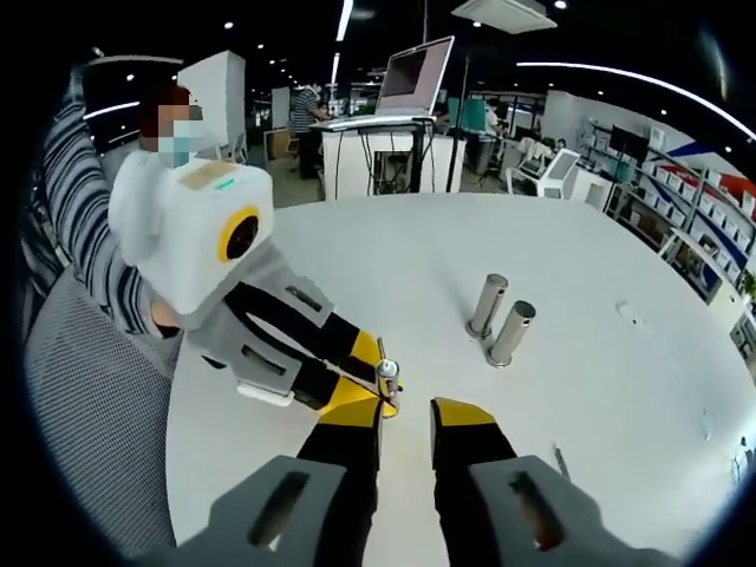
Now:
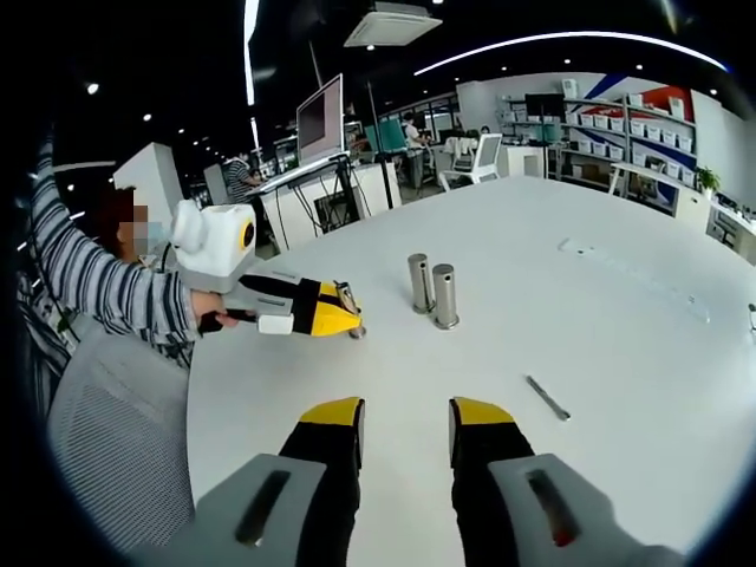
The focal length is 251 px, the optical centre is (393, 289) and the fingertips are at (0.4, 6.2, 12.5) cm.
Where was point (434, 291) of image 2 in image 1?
[502, 325]
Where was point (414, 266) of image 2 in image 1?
[490, 287]
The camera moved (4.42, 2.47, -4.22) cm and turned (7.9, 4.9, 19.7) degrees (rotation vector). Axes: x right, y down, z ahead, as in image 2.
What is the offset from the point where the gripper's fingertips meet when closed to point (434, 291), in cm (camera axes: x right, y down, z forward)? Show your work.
In image 1: (502, 325)
Lens distortion: too large to triangulate
Estimated depth ≈ 23.4 cm
Right of the camera = (x − centre x) × depth ÷ focal length = (434 − 393) × 23.4 ÷ 251 = 3.8 cm
Down from the camera = (y − centre y) × depth ÷ focal length = (291 − 289) × 23.4 ÷ 251 = 0.2 cm
Offset = (right, down, depth) − fingertips = (3.8, 0.2, 23.4) − (0.4, 6.2, 12.5) = (3.4, -6.0, 10.9) cm
Between the fingers? no
